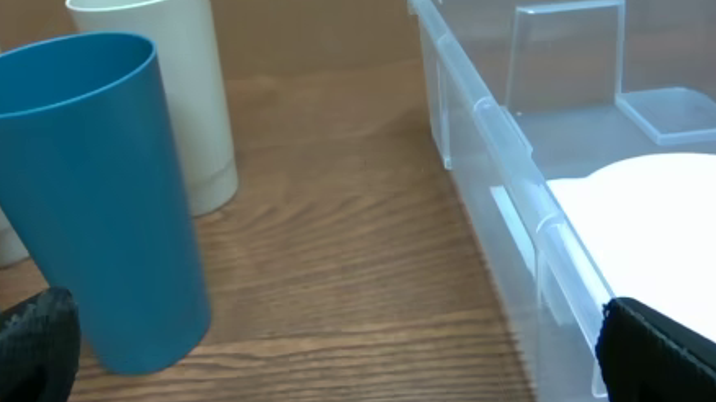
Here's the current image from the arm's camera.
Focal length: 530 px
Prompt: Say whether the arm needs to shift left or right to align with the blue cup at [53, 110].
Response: left

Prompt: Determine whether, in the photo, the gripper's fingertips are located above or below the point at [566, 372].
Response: above

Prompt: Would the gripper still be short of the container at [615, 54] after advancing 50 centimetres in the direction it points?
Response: no

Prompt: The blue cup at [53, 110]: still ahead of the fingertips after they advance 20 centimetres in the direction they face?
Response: no

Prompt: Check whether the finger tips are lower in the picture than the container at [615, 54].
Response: yes

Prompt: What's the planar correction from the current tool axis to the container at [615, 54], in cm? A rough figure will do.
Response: 23 centimetres right, then 7 centimetres down

